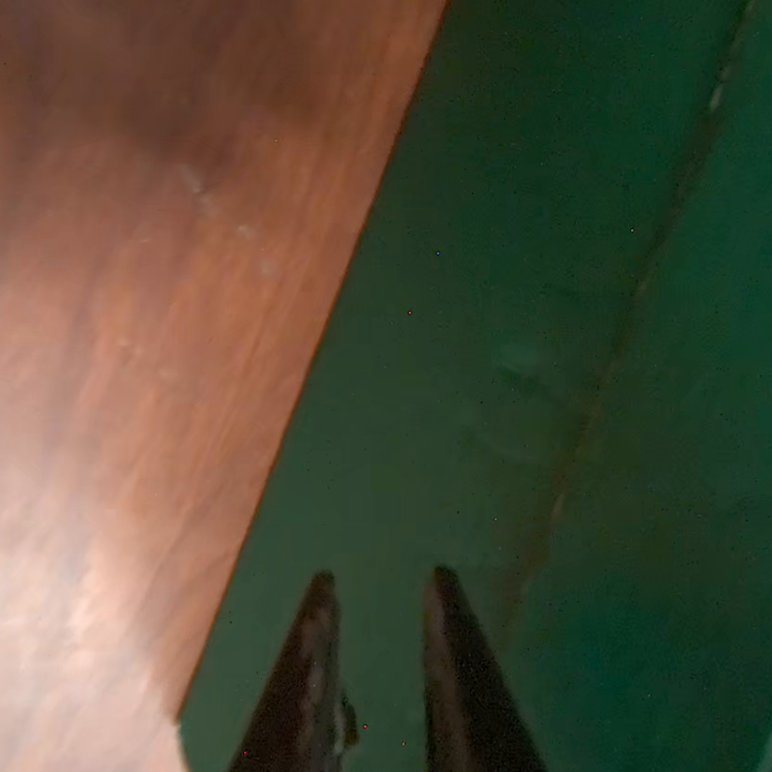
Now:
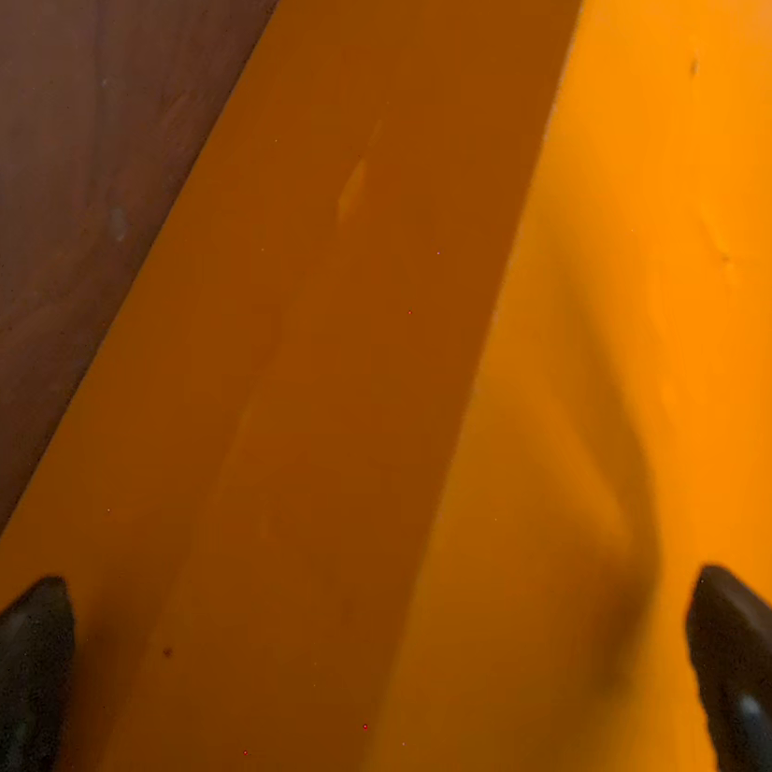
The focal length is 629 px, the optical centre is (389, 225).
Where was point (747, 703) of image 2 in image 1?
on the gripper
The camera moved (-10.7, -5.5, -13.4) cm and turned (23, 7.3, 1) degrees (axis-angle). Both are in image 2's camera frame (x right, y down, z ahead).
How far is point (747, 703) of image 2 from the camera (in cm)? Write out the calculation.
Same point in image 1: it moves with the camera, so can't triangulate
Depth by eye ≈ 8.0 cm
